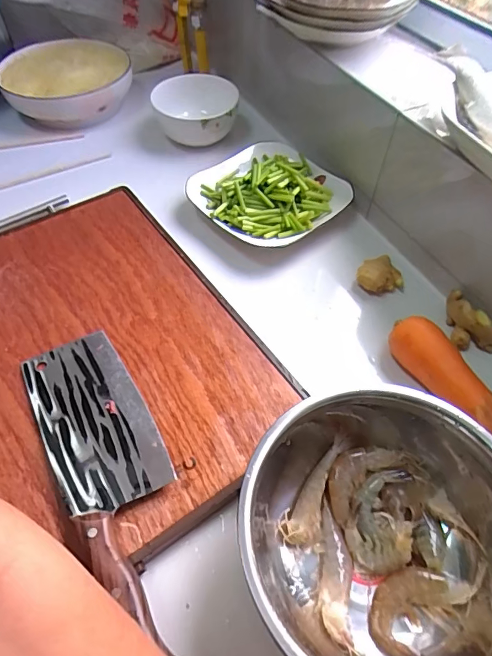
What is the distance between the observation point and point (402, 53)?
0.619 meters

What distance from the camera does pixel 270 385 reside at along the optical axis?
420 millimetres

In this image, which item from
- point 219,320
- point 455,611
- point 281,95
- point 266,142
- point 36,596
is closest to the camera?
point 36,596

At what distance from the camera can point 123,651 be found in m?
0.221

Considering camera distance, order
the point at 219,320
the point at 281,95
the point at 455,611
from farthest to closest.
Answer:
1. the point at 281,95
2. the point at 219,320
3. the point at 455,611

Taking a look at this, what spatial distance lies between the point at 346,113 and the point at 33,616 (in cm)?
77.1

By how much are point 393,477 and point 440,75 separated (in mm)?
630

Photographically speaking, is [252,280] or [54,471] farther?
[252,280]

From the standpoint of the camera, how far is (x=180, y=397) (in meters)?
0.412

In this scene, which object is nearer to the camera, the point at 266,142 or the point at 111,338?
the point at 111,338

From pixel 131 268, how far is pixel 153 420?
199 mm

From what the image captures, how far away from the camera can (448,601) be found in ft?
1.051

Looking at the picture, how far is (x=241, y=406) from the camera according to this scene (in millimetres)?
406

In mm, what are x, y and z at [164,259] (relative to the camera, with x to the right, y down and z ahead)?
(-96, -81, 514)

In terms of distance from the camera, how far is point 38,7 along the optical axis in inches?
28.94

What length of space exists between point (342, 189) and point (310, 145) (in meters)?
0.267

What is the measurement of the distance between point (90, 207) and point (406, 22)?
471mm

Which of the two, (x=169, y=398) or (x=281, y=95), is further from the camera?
(x=281, y=95)

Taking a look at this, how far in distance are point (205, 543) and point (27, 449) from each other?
0.569 feet

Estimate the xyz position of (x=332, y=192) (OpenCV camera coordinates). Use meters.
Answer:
(0.116, -0.181, 0.583)

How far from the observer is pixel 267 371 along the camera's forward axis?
43.0 centimetres

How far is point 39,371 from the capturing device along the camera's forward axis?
422mm

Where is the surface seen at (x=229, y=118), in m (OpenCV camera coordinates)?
(-0.024, -0.304, 0.632)
